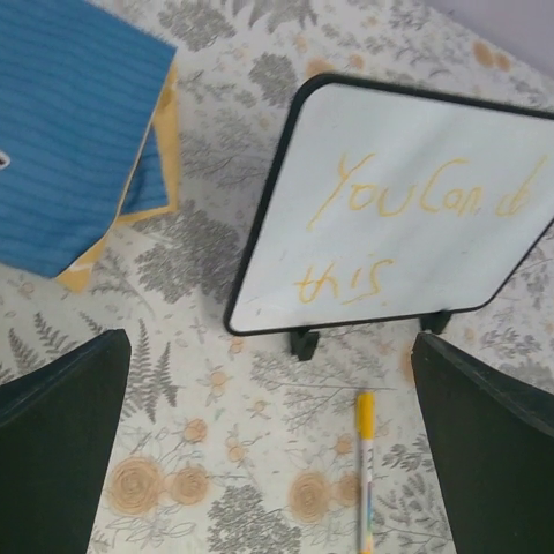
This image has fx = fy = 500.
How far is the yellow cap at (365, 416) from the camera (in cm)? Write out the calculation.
True span ≈ 4.1 cm
Edges: (365, 392), (365, 439)
Span in the image = 439 − 392 = 47 px
Depth = focal length × true span / span in the image = 500 × 4.1 / 47 = 43.6 cm
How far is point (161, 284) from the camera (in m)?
0.392
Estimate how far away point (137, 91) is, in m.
0.389
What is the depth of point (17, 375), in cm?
33.2
